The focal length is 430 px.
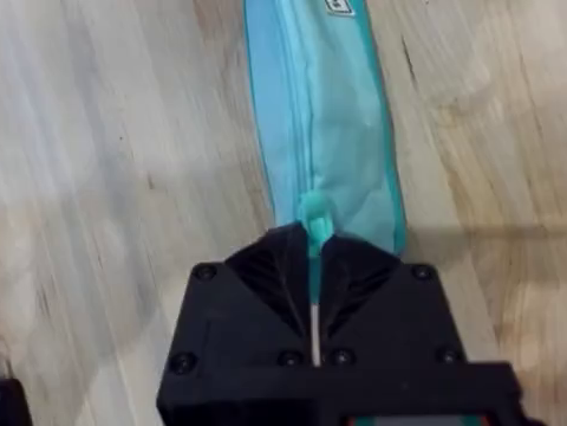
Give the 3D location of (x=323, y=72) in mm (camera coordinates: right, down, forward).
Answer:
(19, -68, 208)

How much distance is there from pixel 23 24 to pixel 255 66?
0.230m

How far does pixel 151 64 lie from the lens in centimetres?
33.9

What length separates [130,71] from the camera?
0.344 m

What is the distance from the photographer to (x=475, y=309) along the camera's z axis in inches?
10.82

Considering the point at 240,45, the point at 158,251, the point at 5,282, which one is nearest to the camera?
the point at 240,45

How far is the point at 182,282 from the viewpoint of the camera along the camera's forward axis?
0.337m

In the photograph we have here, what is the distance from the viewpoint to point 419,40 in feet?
0.916

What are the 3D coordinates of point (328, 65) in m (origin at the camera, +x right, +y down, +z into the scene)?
(0.023, -0.074, 0.214)

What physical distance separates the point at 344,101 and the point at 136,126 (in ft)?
0.628

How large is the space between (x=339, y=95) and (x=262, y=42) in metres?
0.077

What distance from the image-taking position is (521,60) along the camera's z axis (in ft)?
0.859

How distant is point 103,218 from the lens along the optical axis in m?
0.356

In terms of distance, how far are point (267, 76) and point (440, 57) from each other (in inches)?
4.52

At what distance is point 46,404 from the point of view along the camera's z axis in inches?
14.92

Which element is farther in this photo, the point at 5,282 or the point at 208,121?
the point at 5,282

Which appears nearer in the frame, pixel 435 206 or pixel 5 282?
pixel 435 206

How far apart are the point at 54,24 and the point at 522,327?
419 mm

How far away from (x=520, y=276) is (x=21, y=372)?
15.89 inches

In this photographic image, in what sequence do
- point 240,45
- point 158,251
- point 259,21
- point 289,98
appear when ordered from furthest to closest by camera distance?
point 158,251 > point 240,45 > point 259,21 > point 289,98

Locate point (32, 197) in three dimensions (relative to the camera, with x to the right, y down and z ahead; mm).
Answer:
(-210, -14, 376)

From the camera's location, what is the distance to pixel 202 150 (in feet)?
1.078

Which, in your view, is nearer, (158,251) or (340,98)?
(340,98)
